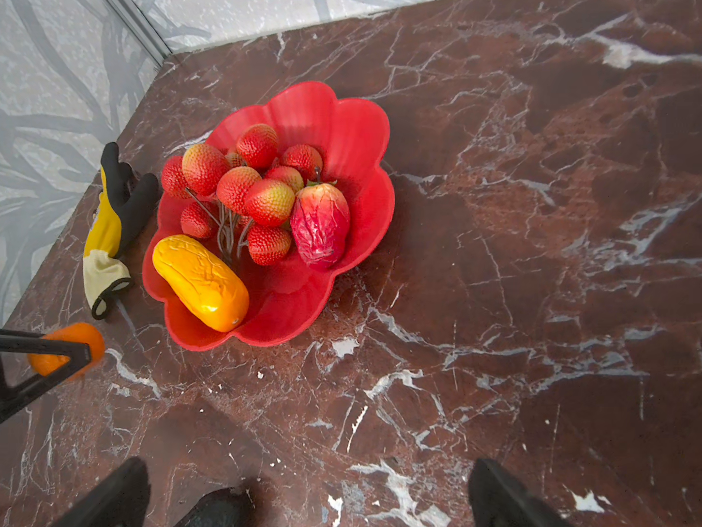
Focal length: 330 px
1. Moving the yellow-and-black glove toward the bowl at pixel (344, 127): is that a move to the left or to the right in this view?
Right
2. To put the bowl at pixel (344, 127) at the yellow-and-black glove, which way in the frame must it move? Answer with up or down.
Down
